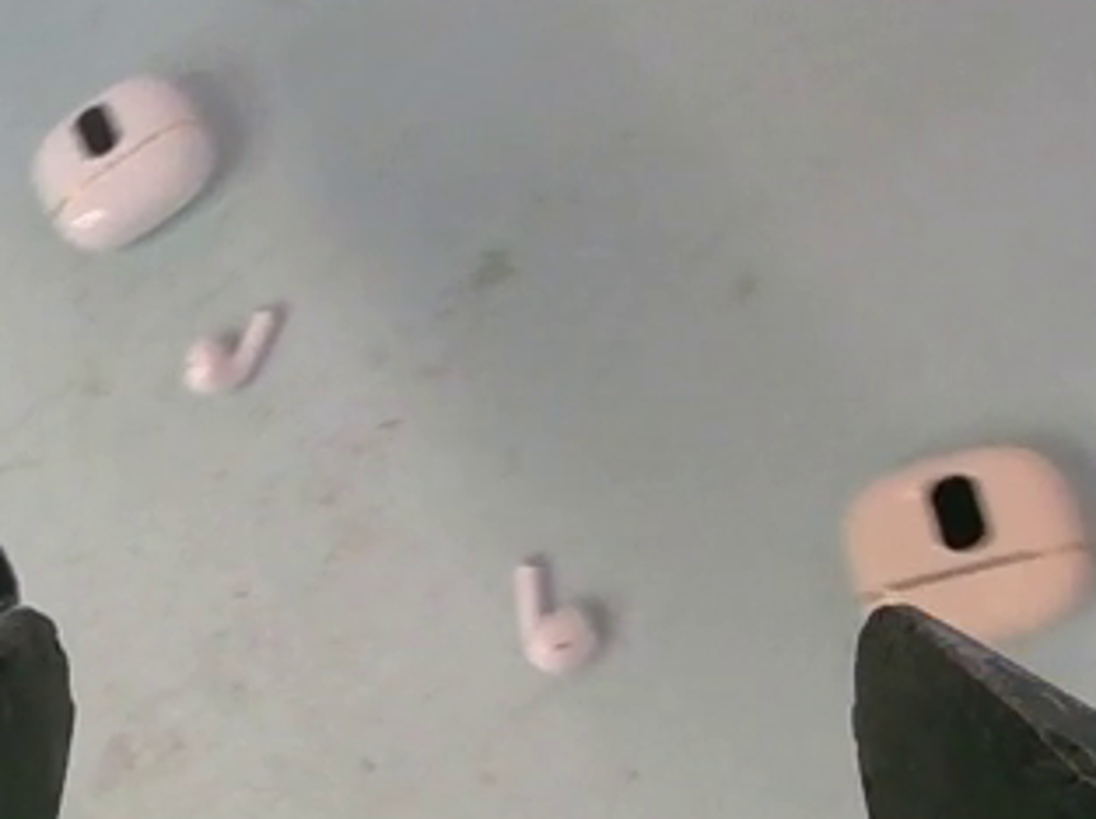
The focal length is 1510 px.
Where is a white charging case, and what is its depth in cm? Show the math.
Pixel: (124, 159)
Endpoints: (49, 215), (203, 112)
Size in pixels = √((203 - 49)² + (215 - 112)²) = 185 px
Real size ≈ 5.5 cm
Depth = focal length × real size / size in pixels = 1510 × 5.5 / 185 = 44.9 cm
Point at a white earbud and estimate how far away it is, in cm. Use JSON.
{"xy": [232, 351], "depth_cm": 44.0}
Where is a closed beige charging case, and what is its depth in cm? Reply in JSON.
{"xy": [964, 537], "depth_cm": 34.6}
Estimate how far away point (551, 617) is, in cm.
38.6
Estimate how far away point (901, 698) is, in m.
0.132
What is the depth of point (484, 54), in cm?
44.5
